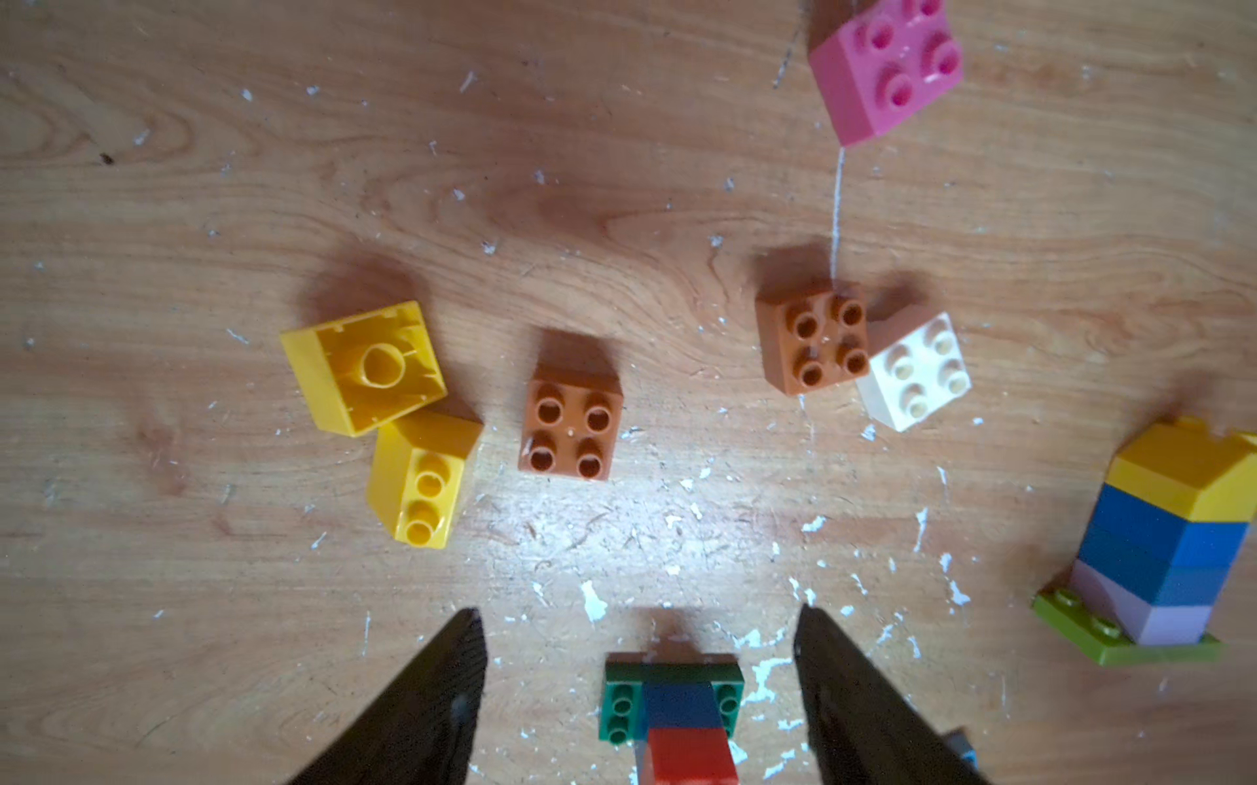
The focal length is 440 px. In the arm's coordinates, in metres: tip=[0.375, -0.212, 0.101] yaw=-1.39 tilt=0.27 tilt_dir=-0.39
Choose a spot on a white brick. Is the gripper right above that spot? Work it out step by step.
White brick: at (914, 370)
Where the gripper would land: (608, 485)
Error right in the picture ≈ 0.108 m
Error up in the picture ≈ 0.036 m
Picture right, in the arm's axes = (cos(yaw), sin(yaw)) = (cos(-1.39), sin(-1.39)) = (0.180, -0.984)
Picture up, in the arm's axes = (-sin(yaw), cos(yaw)) = (0.984, 0.180)
Move = error right × picture right + error up × picture up = 0.108 × (0.180, -0.984) + 0.036 × (0.984, 0.180) = (0.055, -0.100) m
Target = tip + move = (0.375, -0.212) + (0.055, -0.100) = (0.430, -0.312) m
Length of the move = √(0.055² + (-0.100)²) = 0.114 m
Lined up (within 0.02 m)? 0.114 ≥ 0.02, so no
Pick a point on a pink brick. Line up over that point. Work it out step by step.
Pink brick: at (884, 68)
Where the gripper would land: (608, 485)
Error right in the picture ≈ 0.086 m
Error up in the picture ≈ 0.126 m
Picture right, in the arm's axes = (cos(yaw), sin(yaw)) = (cos(-1.39), sin(-1.39)) = (0.180, -0.984)
Picture up, in the arm's axes = (-sin(yaw), cos(yaw)) = (0.984, 0.180)
Move = error right × picture right + error up × picture up = 0.086 × (0.180, -0.984) + 0.126 × (0.984, 0.180) = (0.139, -0.062) m
Target = tip + move = (0.375, -0.212) + (0.139, -0.062) = (0.514, -0.274) m
Length of the move = √(0.139² + (-0.062)²) = 0.152 m
Lined up to begin with (within 0.02 m)? 0.152 ≥ 0.02, so no
